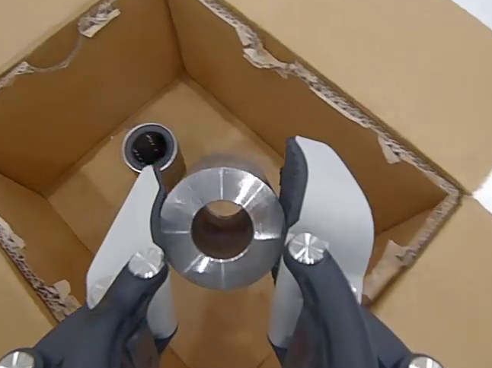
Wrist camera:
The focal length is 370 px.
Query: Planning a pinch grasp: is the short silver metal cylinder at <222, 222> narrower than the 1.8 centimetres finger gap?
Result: no
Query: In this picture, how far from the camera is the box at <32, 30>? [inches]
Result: 11 inches
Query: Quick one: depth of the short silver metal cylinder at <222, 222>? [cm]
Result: 11 centimetres
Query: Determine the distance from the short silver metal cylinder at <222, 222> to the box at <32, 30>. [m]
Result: 0.26 metres
